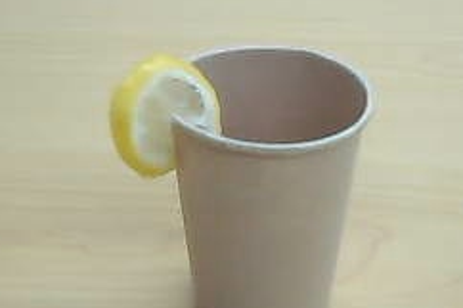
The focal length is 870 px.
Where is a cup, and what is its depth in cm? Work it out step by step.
Pixel: (264, 184)
Edges: (176, 173), (344, 211)
Size in the image = sqrt((344 - 176)**2 + (211 - 173)**2) = 172 px
True size ~ 5.9 cm
Depth = focal length * true size / size in the image = 870 * 5.9 / 172 = 29.8 cm
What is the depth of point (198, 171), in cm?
28.3
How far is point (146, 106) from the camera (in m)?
0.28
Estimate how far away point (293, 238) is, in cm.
29.3
